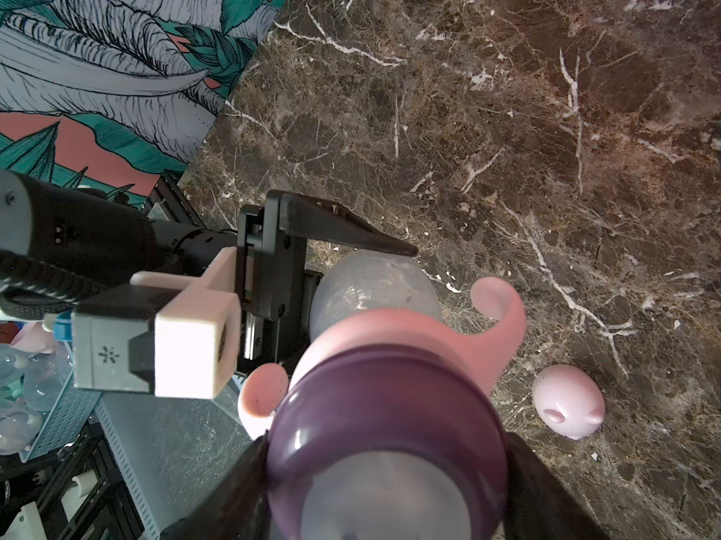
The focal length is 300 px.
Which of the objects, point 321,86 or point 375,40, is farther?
point 321,86

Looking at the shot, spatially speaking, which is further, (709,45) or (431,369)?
(709,45)

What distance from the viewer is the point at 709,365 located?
0.910 ft

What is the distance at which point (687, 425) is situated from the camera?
0.922 feet

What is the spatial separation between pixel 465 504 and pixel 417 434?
20 millimetres

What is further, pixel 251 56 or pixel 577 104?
pixel 251 56

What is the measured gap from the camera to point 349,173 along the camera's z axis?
48.0 cm

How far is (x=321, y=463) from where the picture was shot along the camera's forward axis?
68 mm

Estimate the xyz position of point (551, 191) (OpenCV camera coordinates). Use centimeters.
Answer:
(23.1, -8.9, 35.3)

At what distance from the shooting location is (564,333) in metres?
0.336

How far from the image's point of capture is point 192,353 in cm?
11.1

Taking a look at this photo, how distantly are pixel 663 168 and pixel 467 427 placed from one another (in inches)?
16.06

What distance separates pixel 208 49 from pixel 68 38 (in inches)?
7.62

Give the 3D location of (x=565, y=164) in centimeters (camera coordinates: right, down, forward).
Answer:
(24.6, -11.7, 34.8)

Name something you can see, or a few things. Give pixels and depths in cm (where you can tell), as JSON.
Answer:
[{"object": "purple nipple", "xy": [384, 430], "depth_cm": 6.5}, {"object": "pink dome cap", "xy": [568, 401], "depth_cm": 29.0}, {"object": "pale pink handled collar", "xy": [397, 336]}]

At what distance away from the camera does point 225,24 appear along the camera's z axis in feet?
1.902

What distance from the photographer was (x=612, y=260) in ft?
1.049

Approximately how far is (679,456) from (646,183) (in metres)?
0.268
